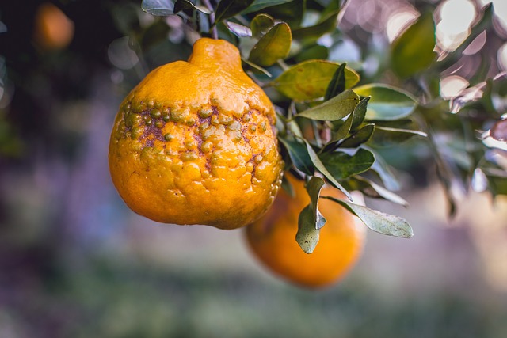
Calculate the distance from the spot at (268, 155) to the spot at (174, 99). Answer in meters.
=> Roughly 0.045 meters.
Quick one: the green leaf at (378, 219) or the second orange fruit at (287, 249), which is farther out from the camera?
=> The second orange fruit lies farther out.
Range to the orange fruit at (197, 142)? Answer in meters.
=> The depth is 0.263 meters.
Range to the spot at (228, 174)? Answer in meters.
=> Roughly 0.264 meters from the viewpoint.
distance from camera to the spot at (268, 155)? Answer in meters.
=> Estimated at 0.276 meters.
